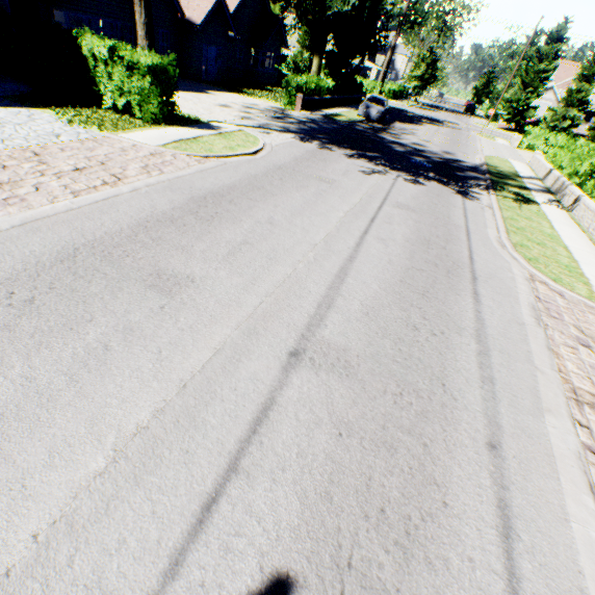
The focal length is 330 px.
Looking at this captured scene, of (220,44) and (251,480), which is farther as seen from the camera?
(220,44)

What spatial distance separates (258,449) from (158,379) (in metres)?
1.44

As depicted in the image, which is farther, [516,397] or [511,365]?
[511,365]

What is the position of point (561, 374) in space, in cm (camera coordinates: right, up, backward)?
(429, -128, -553)

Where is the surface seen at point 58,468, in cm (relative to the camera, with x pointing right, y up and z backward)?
(-213, -153, -283)

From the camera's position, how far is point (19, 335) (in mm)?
3854

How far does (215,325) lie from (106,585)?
298 cm

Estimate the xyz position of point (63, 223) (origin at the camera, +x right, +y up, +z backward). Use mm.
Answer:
(-4287, 1351, -6012)

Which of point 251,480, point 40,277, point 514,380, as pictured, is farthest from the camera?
point 514,380

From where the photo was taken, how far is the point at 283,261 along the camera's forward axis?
6.60m

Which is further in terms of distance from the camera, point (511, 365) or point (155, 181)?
point (155, 181)

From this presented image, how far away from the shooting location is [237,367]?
4.21m

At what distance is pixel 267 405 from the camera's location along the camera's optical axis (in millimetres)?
3849

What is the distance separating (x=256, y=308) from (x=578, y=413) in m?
4.94

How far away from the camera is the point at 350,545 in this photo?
2.86 meters

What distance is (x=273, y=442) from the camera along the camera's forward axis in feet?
11.4

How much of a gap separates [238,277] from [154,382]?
2542 millimetres

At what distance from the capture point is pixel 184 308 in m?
4.89

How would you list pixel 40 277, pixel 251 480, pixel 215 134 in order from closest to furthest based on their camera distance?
pixel 251 480 → pixel 40 277 → pixel 215 134

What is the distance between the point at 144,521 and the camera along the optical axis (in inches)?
105

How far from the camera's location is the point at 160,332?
440cm

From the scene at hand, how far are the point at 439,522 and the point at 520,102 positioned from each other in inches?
2288

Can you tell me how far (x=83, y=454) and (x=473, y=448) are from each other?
4234 millimetres
